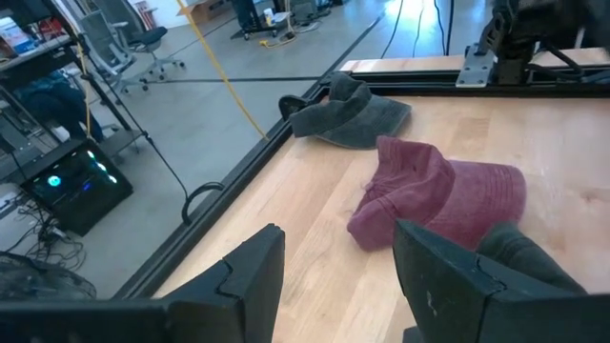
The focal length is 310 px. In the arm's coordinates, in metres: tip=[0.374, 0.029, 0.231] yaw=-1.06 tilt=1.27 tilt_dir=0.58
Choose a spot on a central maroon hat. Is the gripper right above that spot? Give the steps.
Central maroon hat: at (440, 194)
Where the gripper would land: below the image
Gap right in the image ≈ 0.104 m
Gap up in the image ≈ 0.193 m
Image right, in the arm's axes = (cos(yaw), sin(yaw)) = (cos(-1.06), sin(-1.06)) = (0.489, -0.872)
Image up, in the arm's axes = (-sin(yaw), cos(yaw)) = (0.872, 0.489)
Move = gap right × image right + gap up × image up = 0.104 × (0.489, -0.872) + 0.193 × (0.872, 0.489) = (0.219, 0.004) m
Target = tip + move = (0.374, 0.029) + (0.219, 0.004) = (0.593, 0.033) m
Distance to move = √(0.219² + 0.004²) = 0.219 m
Lined up (within 0.02 m)? 0.219 ≥ 0.02, so no
